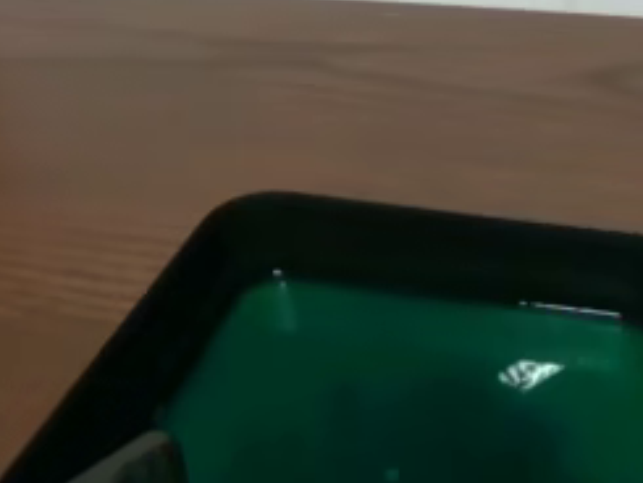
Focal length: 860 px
Query: Please verify whether the lens is less than 20 centimeters from pixel [59, 429].
[a] Yes [b] No
Result: b
Query: Is pixel [17, 64] further away from the camera than pixel [460, 227]?
[a] Yes [b] No
Result: a
Query: How long would a straight line from pixel [460, 227] to pixel [468, 45] be?
[a] 38.2 centimeters [b] 25.2 centimeters
Result: b
Query: Estimate the distance from the camera to pixel [145, 19].
[a] 13.0 centimeters [b] 137.8 centimeters [c] 62.7 centimeters [d] 28.5 centimeters
Result: c
